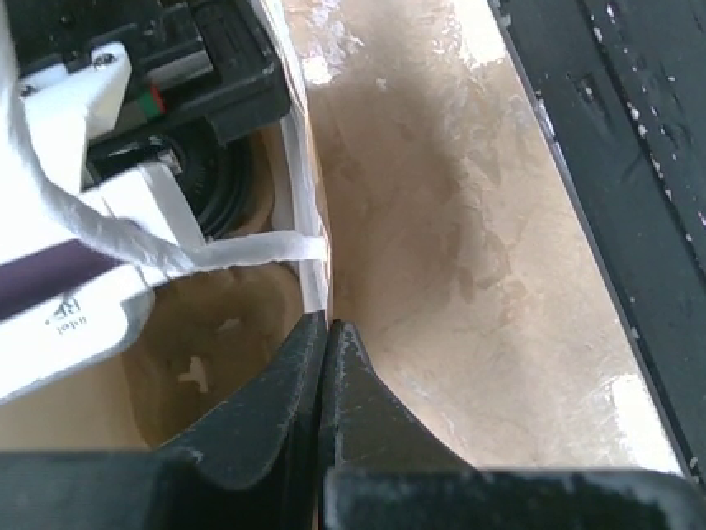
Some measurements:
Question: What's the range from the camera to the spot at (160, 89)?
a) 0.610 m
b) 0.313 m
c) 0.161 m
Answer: c)

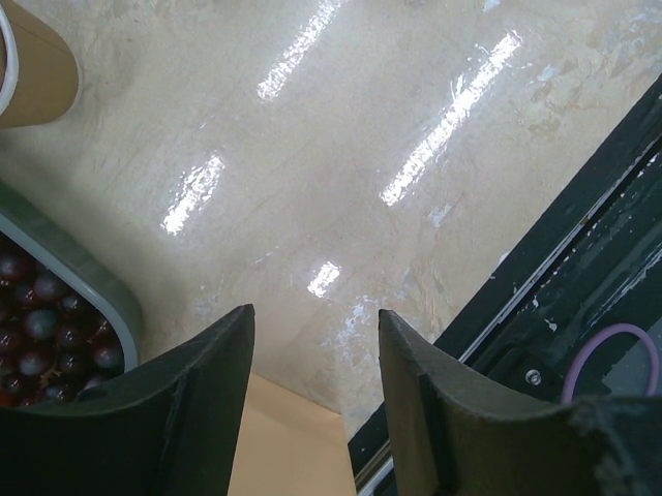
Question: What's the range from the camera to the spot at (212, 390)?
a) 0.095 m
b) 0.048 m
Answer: a)

